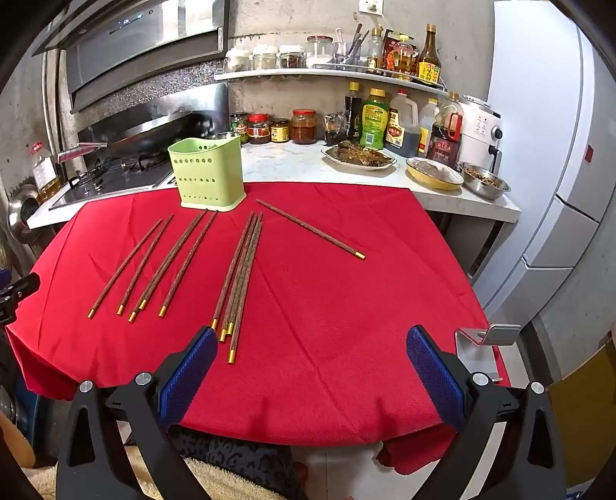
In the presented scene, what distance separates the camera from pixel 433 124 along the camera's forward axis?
63.0 cm

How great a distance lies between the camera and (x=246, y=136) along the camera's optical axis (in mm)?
784

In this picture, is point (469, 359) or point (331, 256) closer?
point (469, 359)

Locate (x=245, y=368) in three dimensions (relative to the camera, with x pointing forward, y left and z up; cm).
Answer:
(22.5, 6.9, -11.1)

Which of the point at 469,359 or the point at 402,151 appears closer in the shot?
the point at 469,359

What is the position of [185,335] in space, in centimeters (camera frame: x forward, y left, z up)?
(24.6, 14.9, -8.7)

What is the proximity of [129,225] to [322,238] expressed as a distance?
1.383ft

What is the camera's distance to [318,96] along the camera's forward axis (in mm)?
733

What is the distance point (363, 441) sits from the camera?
0.18m

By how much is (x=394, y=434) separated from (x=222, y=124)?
3.429 feet

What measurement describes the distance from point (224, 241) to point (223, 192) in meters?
0.11

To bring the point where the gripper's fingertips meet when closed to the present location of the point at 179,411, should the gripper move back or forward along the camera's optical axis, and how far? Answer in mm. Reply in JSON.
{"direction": "back", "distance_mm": 66}

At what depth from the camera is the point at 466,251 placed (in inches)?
34.86

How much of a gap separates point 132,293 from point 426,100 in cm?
105.1

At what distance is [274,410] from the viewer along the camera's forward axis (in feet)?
0.64

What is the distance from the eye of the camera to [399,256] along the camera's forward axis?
0.36 metres

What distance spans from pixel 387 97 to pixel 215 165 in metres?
0.71

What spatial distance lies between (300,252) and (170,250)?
222mm

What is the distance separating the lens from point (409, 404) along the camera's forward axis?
0.20 metres

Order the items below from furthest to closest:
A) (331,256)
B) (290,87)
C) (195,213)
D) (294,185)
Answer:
(290,87)
(294,185)
(195,213)
(331,256)

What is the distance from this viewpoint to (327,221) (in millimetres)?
421

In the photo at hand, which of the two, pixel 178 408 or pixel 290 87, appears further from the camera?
pixel 290 87

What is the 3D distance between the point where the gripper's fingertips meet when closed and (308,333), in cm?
14.0

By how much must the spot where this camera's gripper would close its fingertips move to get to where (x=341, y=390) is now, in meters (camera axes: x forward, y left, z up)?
(0.083, -0.029, -0.092)

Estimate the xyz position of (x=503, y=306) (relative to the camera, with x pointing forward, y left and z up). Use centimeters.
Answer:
(71.6, -78.1, -17.9)

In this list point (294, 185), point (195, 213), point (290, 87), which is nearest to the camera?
point (195, 213)

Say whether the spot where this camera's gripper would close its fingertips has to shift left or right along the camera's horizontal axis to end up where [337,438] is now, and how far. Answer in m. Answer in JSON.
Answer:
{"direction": "right", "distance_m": 0.024}
